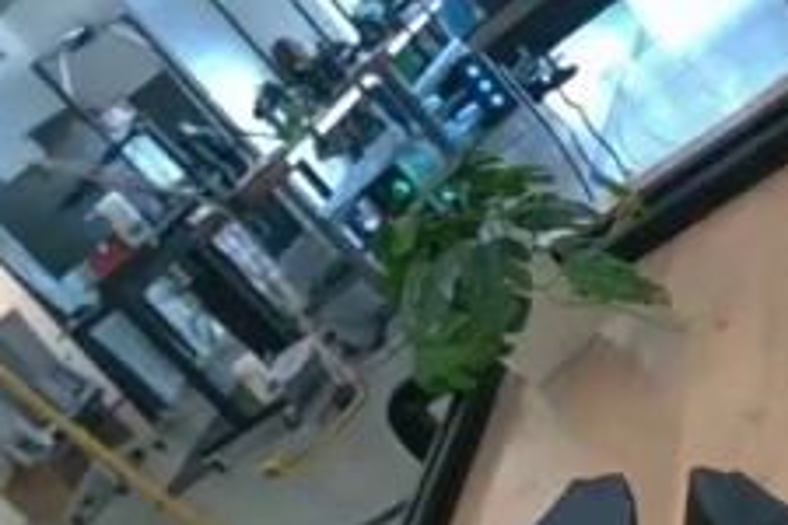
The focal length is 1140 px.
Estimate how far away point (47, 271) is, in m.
3.941
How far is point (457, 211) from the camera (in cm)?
66.2
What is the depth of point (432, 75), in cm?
387.1
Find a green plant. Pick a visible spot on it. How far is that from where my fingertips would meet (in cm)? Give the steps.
Where the fingertips would meet: at (646, 500), depth: about 11.0 cm
Green plant: at (488, 243), depth: about 63.6 cm
Forward = object depth - fingertip depth = 63.6 - 11.0 = 52.6 cm
Right of the fingertips: about -3.9 cm
Down from the fingertips: about -5.2 cm
Straight-line distance = sqrt(forward^2 + right^2 + down^2) = sqrt(52.6^2 + (-3.9)^2 + (-5.2)^2) = 53.0 cm
